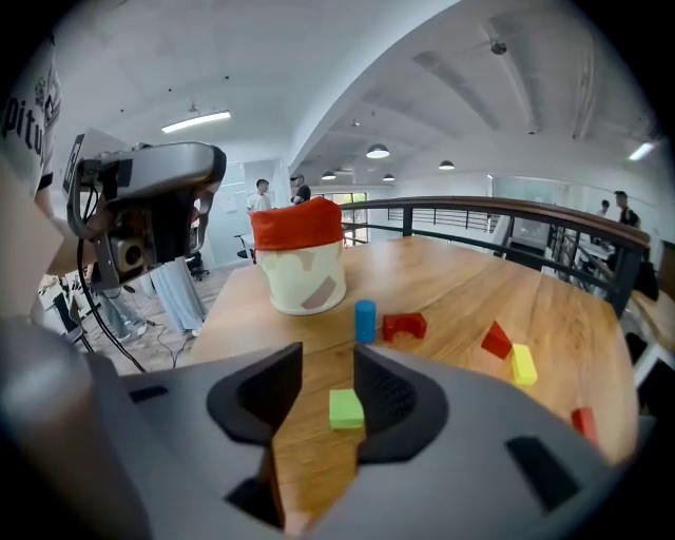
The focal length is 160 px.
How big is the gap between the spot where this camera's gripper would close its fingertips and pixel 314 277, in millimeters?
176

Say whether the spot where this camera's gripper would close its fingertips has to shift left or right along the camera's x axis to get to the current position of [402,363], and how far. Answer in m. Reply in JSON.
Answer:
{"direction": "right", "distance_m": 0.046}

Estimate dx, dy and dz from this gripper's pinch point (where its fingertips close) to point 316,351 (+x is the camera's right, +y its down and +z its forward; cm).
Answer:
(-1.0, 6.8, 11.0)

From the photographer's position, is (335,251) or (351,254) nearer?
(335,251)

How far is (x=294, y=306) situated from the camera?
0.29 meters

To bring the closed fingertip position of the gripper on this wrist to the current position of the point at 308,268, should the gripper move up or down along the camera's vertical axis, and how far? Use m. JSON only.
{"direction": "up", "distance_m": 0.053}

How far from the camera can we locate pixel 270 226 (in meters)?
0.24

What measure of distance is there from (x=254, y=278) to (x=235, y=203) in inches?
148.34

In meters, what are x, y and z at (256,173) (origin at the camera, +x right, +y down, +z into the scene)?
(-1.772, -2.350, 3.403)

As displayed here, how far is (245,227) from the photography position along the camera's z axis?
3566mm

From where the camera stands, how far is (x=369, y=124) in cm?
308.8

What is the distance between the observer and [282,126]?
273.3cm

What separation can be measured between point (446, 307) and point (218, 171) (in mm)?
381

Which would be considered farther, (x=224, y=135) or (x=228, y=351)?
(x=224, y=135)

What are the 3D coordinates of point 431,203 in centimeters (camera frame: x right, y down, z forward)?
(62.0, -39.5, 82.2)

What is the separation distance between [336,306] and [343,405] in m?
0.20

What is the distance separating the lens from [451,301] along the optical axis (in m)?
0.28

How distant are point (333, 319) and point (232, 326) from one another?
0.659 feet

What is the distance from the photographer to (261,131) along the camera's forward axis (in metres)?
2.66

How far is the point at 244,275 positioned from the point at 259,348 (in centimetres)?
39.0

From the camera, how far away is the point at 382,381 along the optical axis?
0.07 m

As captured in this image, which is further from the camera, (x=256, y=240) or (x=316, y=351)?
(x=256, y=240)

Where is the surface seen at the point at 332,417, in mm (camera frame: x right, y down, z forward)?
(4, 152, 128)

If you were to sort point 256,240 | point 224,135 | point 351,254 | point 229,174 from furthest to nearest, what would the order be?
point 229,174, point 224,135, point 351,254, point 256,240

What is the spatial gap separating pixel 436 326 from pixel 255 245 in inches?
13.63

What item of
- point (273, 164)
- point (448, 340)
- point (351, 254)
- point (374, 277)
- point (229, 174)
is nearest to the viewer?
point (448, 340)

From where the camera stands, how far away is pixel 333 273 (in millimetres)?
299
